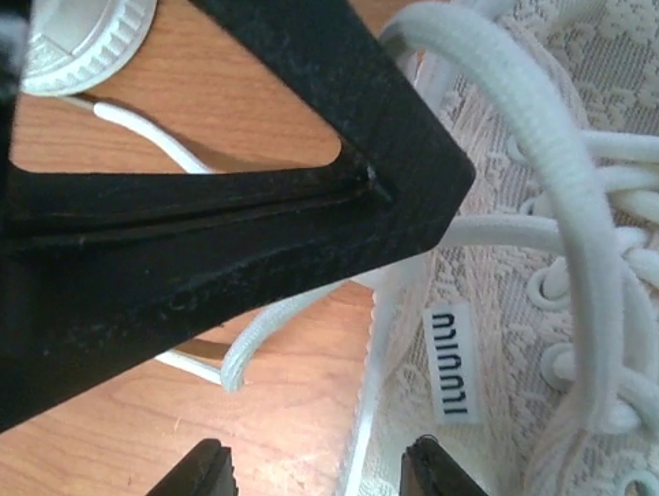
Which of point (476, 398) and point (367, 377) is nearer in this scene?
point (476, 398)

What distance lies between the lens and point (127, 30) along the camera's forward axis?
177 millimetres

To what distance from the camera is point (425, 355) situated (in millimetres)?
116

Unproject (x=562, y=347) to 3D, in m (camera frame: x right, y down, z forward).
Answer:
(0.045, 0.019, 0.103)

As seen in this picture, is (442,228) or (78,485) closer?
(442,228)

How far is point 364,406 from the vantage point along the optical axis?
0.426 feet

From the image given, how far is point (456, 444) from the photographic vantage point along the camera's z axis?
4.19 inches

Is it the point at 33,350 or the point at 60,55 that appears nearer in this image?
the point at 33,350

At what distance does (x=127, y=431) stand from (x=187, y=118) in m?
0.116

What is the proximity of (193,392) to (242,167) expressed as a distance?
0.081 meters

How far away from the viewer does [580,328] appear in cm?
7.8

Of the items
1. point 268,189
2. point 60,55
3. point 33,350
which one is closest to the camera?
point 33,350

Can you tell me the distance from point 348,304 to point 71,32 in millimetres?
120

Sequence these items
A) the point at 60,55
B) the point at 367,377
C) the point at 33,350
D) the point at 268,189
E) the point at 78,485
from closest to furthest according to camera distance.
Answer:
the point at 33,350, the point at 268,189, the point at 367,377, the point at 60,55, the point at 78,485

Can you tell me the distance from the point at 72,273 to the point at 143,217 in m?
0.012

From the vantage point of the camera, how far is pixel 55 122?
19.8 centimetres

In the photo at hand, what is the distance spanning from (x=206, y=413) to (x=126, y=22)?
0.134 meters

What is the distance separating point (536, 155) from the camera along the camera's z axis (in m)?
0.062

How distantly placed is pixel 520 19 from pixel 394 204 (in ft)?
0.231

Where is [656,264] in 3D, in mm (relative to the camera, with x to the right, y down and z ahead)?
(61, 3, 101)

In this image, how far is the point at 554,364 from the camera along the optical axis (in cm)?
10.1

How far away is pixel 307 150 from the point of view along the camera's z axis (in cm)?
17.6

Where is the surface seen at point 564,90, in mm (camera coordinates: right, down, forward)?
(49, -33, 116)
